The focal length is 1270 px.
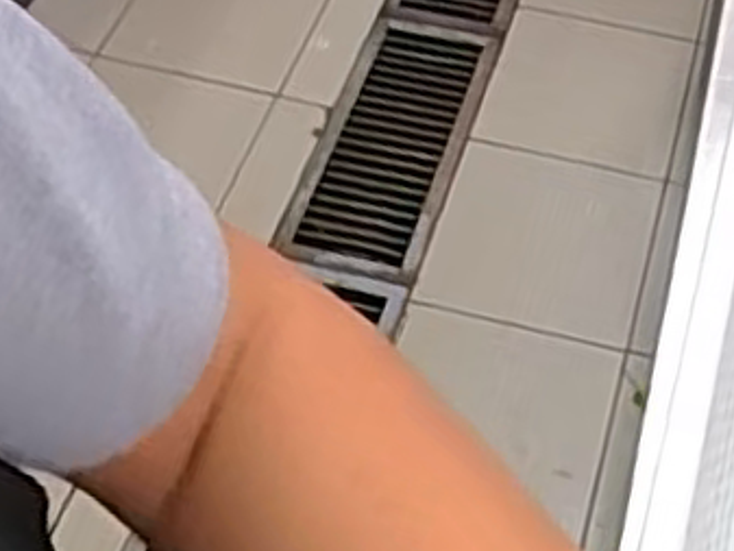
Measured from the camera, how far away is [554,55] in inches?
79.10

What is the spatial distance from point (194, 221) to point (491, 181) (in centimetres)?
157.5

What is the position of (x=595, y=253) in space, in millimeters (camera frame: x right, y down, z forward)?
(319, -30, 1758)

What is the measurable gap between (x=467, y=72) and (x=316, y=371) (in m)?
1.727

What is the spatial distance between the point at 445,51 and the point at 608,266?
0.512 metres

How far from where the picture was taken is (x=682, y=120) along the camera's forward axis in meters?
1.855

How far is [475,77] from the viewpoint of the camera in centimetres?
200.2

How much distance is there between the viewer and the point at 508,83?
1988 mm

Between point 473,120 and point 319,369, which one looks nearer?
point 319,369

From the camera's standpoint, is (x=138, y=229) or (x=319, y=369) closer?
(x=138, y=229)

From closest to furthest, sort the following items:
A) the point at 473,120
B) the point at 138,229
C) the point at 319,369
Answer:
the point at 138,229 → the point at 319,369 → the point at 473,120

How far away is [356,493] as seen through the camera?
0.306m

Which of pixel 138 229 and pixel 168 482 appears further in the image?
pixel 168 482

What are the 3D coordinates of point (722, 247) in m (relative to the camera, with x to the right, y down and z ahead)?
(0.207, -0.016, 0.729)

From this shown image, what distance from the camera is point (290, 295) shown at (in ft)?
1.113

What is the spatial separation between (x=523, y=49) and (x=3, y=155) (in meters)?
1.821

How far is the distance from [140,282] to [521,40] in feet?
5.927

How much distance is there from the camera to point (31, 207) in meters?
0.271

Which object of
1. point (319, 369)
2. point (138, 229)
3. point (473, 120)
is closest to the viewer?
point (138, 229)

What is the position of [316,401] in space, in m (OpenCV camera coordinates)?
(-0.012, 0.031, 0.320)

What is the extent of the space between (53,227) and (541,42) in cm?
182.5

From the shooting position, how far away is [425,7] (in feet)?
6.842

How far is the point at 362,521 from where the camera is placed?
30.1 cm
